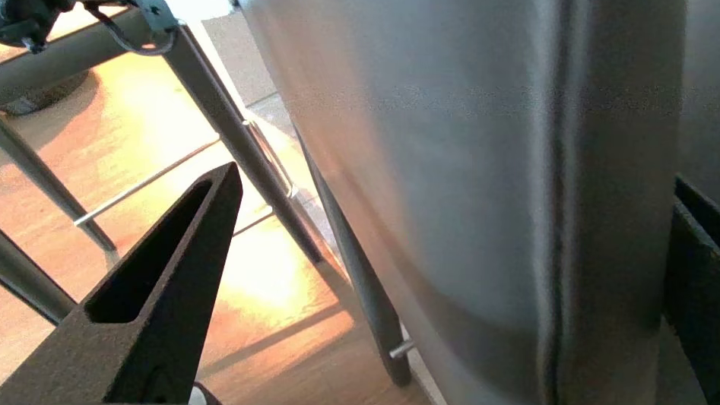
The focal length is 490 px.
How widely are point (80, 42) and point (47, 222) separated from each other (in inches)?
39.44

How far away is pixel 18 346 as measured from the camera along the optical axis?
120.2cm

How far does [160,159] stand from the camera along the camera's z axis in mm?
1418

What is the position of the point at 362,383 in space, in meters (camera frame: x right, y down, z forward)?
(0.007, 0.296, 0.811)

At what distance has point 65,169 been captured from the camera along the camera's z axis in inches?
60.02

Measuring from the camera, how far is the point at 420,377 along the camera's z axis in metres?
0.80

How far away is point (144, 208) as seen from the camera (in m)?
1.34

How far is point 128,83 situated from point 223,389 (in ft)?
4.35

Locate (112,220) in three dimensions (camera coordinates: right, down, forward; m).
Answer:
(-0.649, 0.048, 1.346)

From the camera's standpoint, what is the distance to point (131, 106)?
1.67m

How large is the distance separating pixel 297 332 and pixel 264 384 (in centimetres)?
10.5

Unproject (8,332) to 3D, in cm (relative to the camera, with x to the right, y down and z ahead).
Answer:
(-84.0, 31.2, 124.1)

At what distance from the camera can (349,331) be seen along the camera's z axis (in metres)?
0.88

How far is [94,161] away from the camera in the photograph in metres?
1.50

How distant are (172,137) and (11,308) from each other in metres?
0.59

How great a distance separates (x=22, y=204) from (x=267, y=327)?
1.09 m

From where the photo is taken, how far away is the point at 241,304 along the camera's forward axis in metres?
0.99

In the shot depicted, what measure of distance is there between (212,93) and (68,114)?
130.0 centimetres
